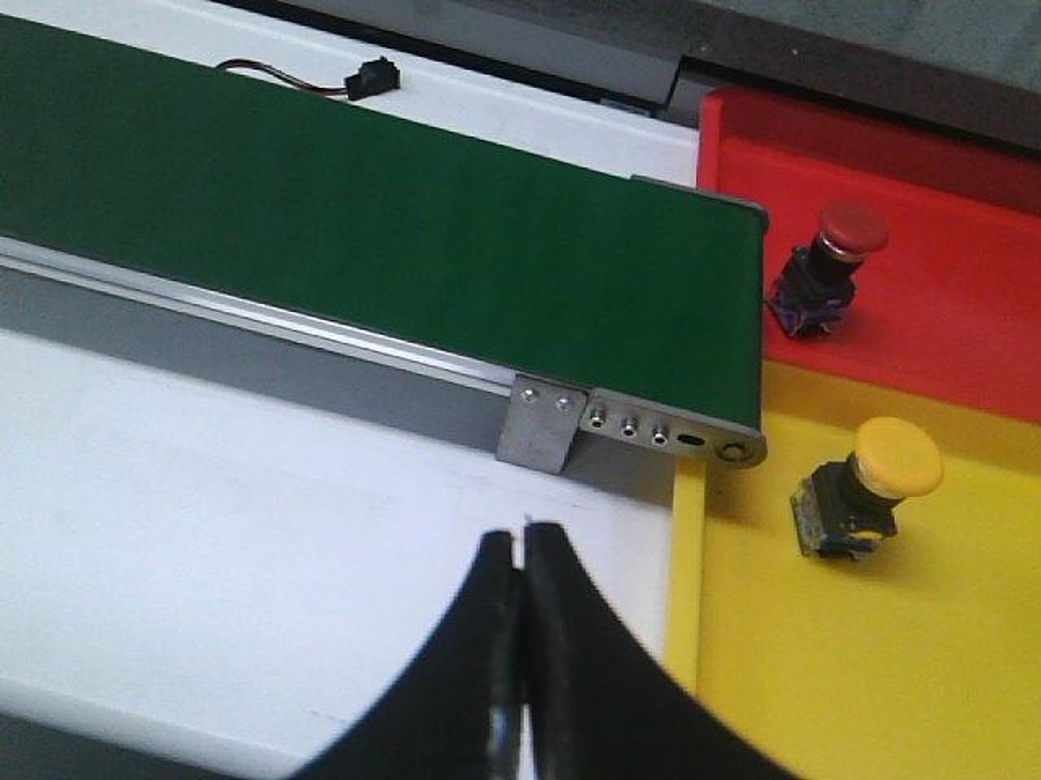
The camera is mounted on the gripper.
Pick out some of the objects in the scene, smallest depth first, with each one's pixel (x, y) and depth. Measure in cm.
yellow push button: [895, 459]; 33.8 cm
yellow bin: [919, 657]; 36.4 cm
green conveyor belt: [111, 153]; 38.7 cm
red push button: [854, 229]; 42.4 cm
black cable connector: [376, 77]; 56.1 cm

